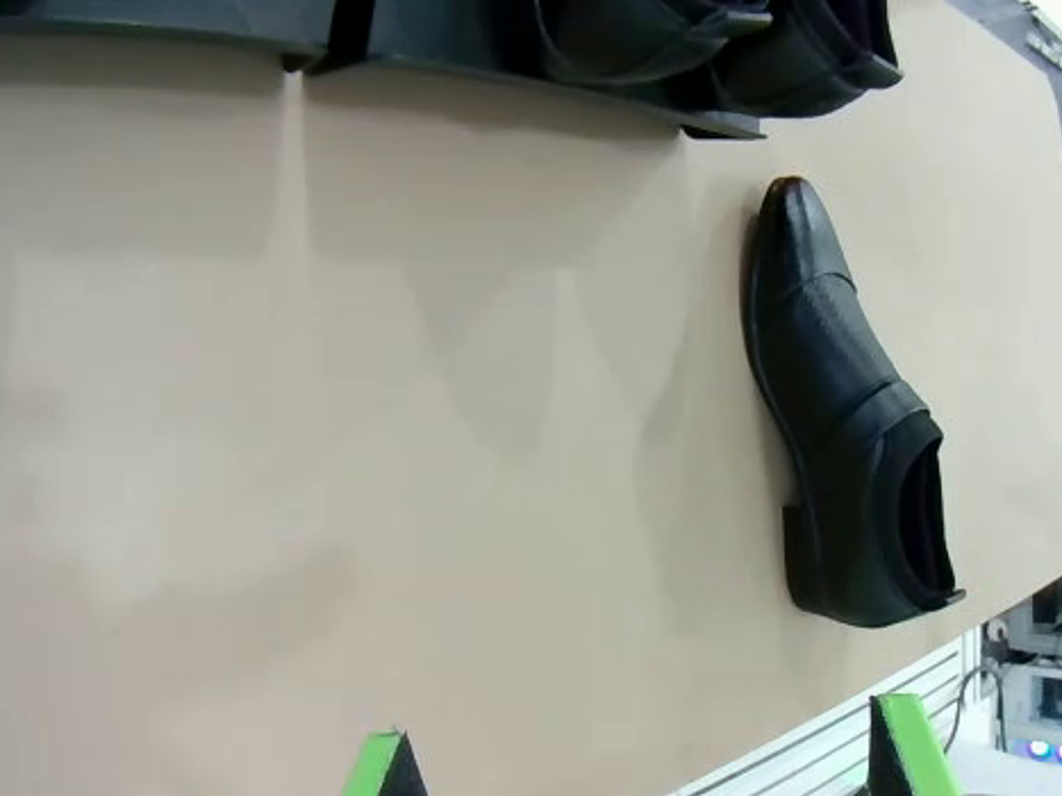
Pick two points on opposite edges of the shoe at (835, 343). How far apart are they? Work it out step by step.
Real size ~ 26.7 cm
Edge pixels: (807, 183), (885, 625)
Size in pixels = sqrt((885 - 807)**2 + (625 - 183)**2) = 449 px
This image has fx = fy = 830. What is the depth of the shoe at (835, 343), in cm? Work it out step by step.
Depth = focal length * real size / size in pixels = 830 * 26.7 / 449 = 49.4 cm
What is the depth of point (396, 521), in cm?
34.4
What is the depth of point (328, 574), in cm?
32.4
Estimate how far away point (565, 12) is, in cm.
25.8
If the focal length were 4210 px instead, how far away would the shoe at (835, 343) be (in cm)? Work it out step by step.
Depth = focal length * real size / size in pixels = 4210 * 26.7 / 449 = 250.3 cm
